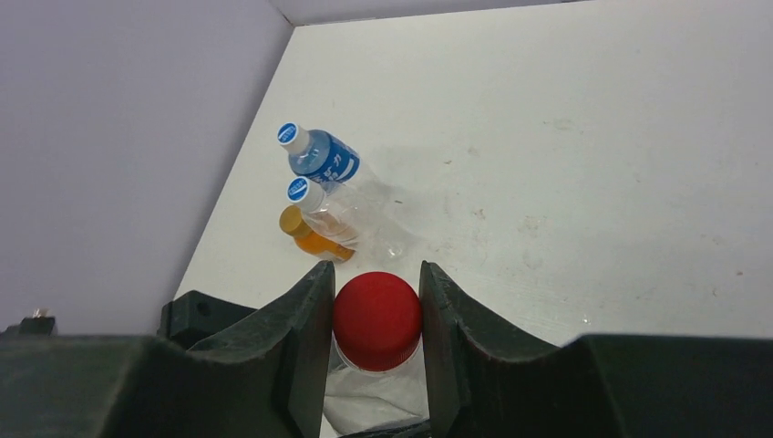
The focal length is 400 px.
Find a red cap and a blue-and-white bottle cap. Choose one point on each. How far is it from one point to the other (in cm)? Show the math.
Red cap: pixel (376, 307), depth ≈ 13.3 cm
Blue-and-white bottle cap: pixel (293, 139), depth ≈ 43.2 cm
Offset in the image plane ≈ 15.0 cm
Depth offset = 43.2 - 13.3 = 29.9 cm
Distance = sqrt(offset in the image plane^2 + depth offset^2) = sqrt(15.0^2 + 29.9^2) = 33.5 cm
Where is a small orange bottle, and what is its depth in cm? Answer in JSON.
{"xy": [317, 246], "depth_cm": 54.2}
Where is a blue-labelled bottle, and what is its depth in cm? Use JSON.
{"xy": [325, 161], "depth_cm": 46.7}
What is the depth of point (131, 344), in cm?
3.4
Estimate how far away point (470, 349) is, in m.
0.070
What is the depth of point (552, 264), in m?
0.465
